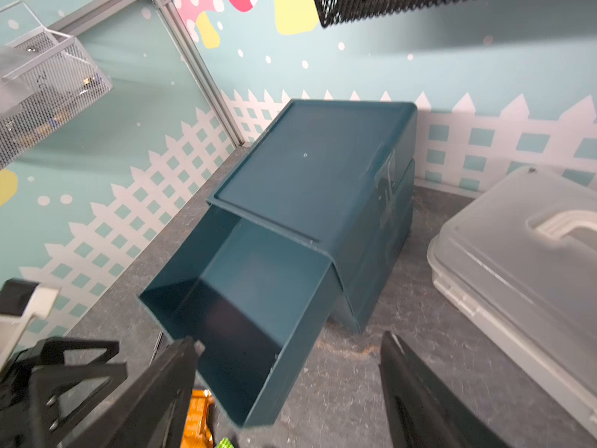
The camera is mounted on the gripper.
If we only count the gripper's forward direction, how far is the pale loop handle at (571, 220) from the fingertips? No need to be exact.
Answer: roughly 16 centimeters
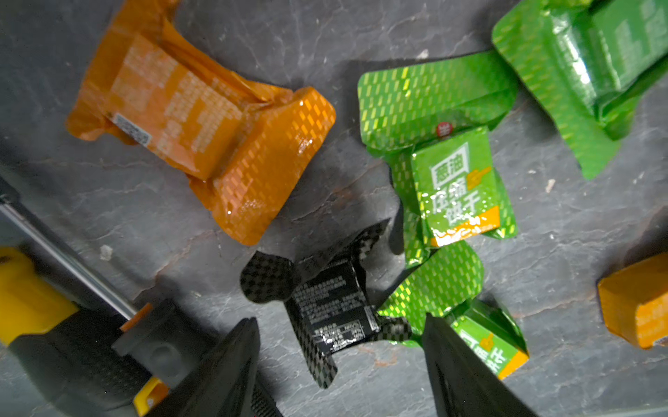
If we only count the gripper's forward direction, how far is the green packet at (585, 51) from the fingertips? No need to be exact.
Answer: roughly 5 centimeters
